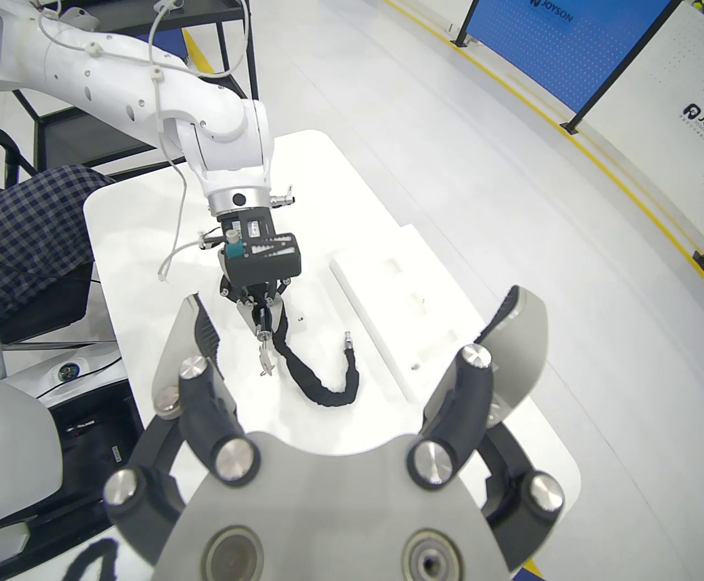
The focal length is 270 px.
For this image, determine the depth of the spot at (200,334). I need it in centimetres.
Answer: around 10.1 centimetres
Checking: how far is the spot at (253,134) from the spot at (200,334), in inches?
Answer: around 10.7 inches
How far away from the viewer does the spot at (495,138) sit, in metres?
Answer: around 1.949 metres
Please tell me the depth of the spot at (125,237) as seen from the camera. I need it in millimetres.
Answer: around 503 millimetres
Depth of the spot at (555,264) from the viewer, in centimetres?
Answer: around 148.1 centimetres
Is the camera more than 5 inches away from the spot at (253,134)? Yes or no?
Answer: yes
